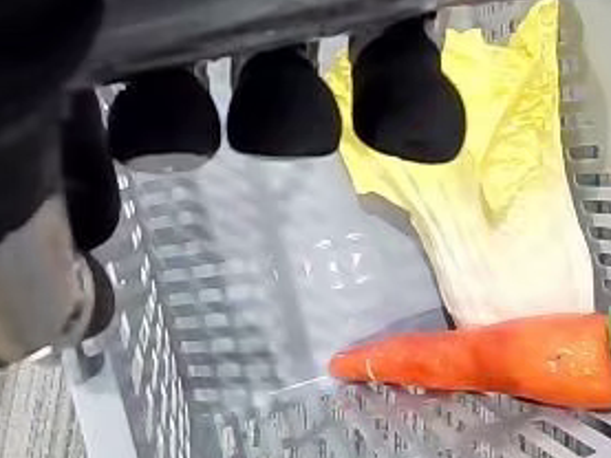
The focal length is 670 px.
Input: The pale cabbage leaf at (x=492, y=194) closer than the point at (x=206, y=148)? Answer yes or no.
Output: no
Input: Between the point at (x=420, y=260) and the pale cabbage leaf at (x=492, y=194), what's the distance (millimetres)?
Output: about 58 millimetres
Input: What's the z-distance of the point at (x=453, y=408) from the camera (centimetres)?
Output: about 32.9 centimetres
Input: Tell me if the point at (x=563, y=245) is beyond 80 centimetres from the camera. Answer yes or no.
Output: no
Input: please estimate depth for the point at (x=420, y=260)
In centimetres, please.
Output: about 38.4 centimetres
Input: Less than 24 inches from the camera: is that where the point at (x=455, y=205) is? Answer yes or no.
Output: yes
